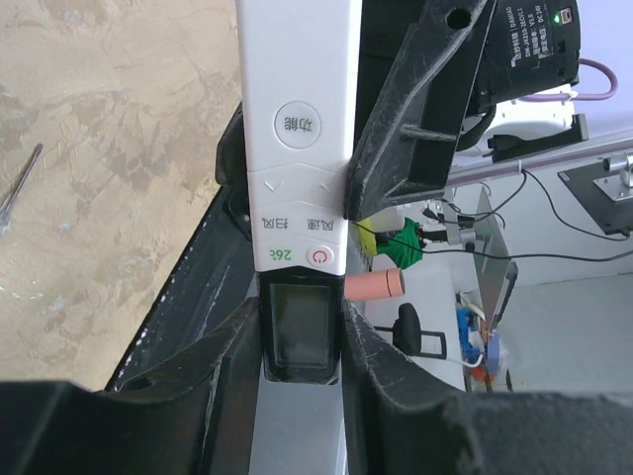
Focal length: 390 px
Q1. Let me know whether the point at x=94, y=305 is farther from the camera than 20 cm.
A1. yes

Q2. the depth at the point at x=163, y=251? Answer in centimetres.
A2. 39.5

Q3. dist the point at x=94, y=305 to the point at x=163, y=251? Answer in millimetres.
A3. 95

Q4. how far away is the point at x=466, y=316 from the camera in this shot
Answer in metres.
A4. 2.840

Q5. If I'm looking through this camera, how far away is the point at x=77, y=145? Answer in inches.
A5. 12.7

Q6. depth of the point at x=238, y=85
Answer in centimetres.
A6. 60.8

